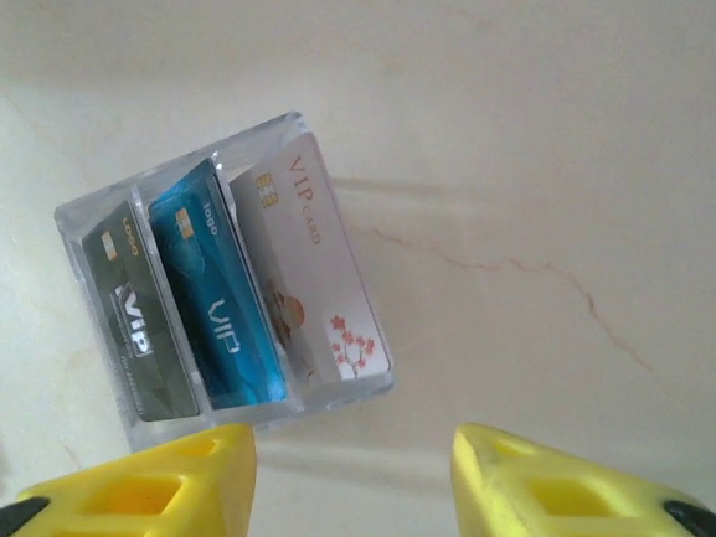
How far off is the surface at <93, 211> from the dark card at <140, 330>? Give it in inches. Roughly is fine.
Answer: 2
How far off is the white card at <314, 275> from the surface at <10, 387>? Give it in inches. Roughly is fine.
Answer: 6
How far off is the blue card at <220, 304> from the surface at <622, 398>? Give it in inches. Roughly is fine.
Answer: 8
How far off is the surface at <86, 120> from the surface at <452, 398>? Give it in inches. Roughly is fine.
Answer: 8
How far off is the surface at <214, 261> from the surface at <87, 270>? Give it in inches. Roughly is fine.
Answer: 3
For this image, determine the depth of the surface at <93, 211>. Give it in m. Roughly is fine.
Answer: 0.19
